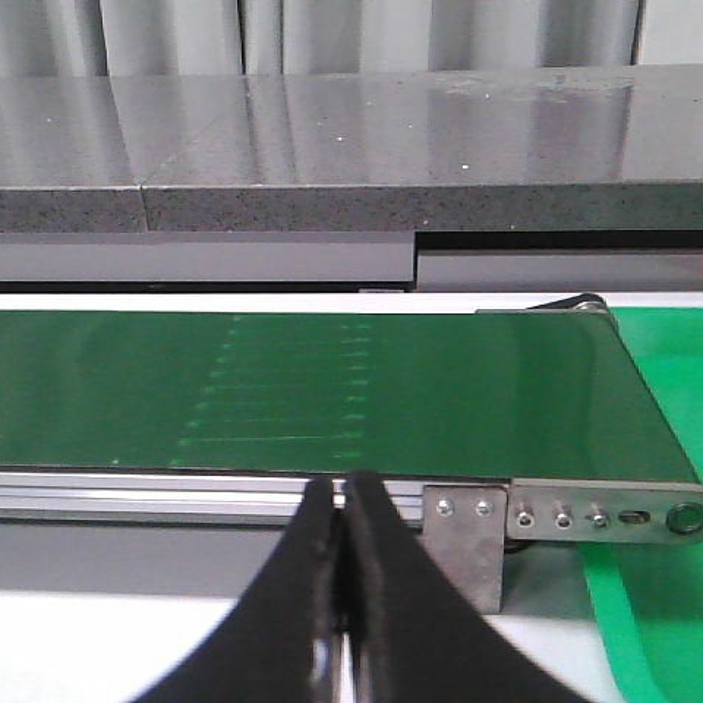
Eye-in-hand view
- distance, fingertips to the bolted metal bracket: 18.7 centimetres
